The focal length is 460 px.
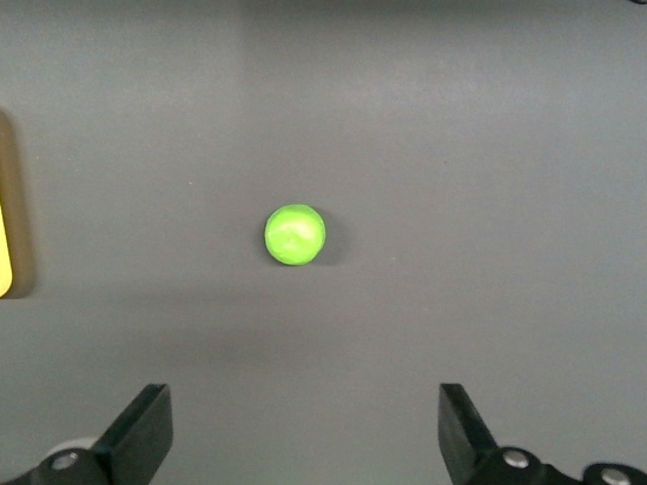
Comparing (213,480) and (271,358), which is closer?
(271,358)

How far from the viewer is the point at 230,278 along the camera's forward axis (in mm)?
642

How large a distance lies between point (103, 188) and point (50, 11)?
231mm

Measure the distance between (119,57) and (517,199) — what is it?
557 millimetres

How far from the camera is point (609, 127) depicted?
0.59 m

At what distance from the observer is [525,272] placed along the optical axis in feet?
2.07

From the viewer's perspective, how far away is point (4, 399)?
27.07 inches

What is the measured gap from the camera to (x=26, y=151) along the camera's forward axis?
612 mm

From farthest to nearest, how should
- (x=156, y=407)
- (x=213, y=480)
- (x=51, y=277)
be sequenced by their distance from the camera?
(x=213, y=480)
(x=51, y=277)
(x=156, y=407)

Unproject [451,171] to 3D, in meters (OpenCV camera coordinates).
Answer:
(0.171, -0.095, 0.605)

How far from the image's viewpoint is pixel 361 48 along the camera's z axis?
57.7cm

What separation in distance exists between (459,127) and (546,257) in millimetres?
218

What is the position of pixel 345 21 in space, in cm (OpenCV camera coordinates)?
(2.8, -27.9, 57.1)

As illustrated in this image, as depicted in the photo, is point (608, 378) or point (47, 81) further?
point (608, 378)

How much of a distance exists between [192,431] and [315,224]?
1.258 feet

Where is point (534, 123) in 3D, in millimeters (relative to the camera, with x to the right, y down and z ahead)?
(276, -157, 591)

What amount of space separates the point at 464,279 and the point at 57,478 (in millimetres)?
592

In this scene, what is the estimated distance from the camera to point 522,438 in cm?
68.4

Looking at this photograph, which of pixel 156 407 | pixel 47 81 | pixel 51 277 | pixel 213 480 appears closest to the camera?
pixel 156 407

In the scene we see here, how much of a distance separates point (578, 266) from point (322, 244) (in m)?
0.36

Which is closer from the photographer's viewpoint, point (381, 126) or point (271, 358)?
point (381, 126)

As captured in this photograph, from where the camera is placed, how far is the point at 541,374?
66.2cm

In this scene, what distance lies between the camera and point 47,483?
0.330ft
